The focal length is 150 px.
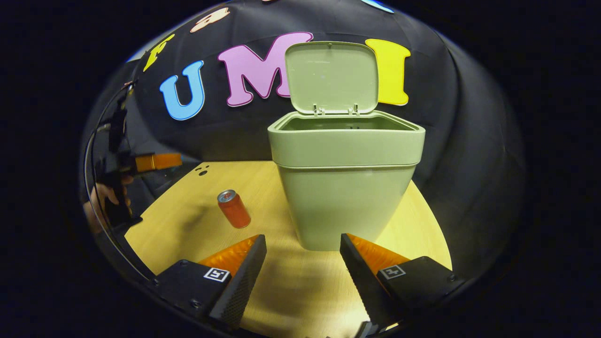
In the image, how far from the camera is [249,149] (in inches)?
26.63

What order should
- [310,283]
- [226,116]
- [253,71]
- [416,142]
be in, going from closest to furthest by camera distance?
[416,142] < [310,283] < [253,71] < [226,116]

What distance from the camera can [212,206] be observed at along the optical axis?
0.46 m

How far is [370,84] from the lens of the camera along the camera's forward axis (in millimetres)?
232

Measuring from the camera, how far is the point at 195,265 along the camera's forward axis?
0.200 ft

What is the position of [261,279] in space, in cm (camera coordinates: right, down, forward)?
(-7.8, 24.0, 22.4)

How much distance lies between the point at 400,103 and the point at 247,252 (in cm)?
59.5

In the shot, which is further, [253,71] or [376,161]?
[253,71]

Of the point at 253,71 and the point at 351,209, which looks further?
the point at 253,71

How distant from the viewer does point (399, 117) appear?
0.42 meters

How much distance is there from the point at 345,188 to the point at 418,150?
0.10 m

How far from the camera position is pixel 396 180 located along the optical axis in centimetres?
15.0

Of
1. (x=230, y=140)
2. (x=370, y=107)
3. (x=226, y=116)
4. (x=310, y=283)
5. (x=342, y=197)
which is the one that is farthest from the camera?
(x=230, y=140)

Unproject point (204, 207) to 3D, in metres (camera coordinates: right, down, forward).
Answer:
(-0.350, 0.138, 0.458)

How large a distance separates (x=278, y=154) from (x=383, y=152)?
110 millimetres

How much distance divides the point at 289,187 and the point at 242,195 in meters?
0.39

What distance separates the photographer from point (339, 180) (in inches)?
6.30

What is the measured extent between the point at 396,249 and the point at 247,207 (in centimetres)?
42.7

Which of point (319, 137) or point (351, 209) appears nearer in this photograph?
point (319, 137)

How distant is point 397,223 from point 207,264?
0.38 metres

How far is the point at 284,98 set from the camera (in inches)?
18.03

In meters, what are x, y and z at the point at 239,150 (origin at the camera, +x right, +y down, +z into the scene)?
(-0.299, -0.131, 0.691)

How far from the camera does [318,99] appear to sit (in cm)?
27.4
